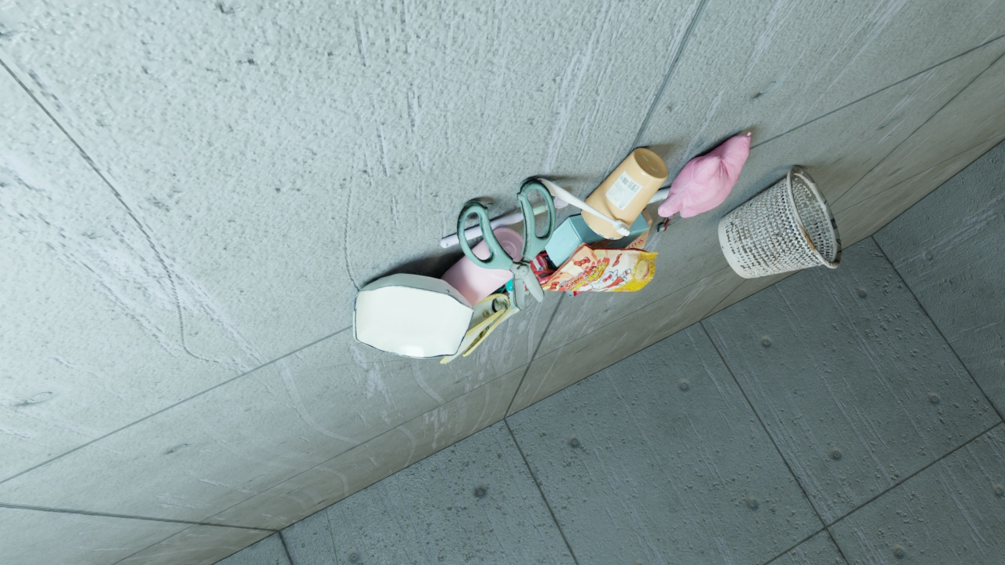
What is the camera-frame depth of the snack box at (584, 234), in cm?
117.0
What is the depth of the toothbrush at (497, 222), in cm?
96.6
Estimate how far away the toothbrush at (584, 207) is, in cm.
96.4
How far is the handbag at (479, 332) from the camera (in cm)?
126.6
